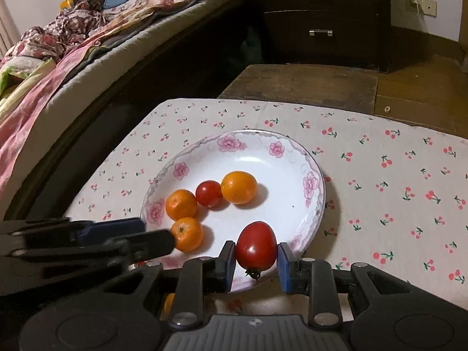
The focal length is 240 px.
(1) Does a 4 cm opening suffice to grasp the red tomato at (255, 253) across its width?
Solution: yep
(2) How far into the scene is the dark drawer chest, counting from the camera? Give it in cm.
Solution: 70.0 cm
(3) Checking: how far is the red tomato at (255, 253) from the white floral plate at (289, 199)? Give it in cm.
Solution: 10.9 cm
